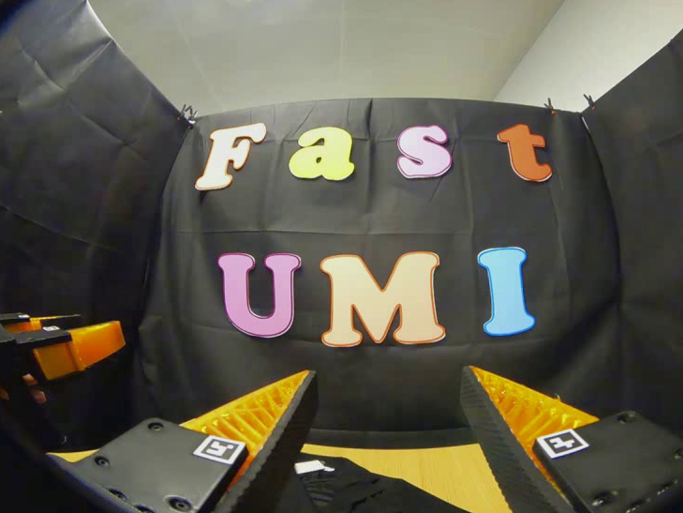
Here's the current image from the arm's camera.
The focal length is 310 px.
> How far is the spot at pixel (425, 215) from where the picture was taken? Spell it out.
Thirty-six inches
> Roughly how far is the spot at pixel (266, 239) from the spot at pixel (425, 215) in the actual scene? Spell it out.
Twenty inches
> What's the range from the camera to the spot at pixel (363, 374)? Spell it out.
Thirty-three inches
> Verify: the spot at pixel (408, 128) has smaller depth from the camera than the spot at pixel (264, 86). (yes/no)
Yes
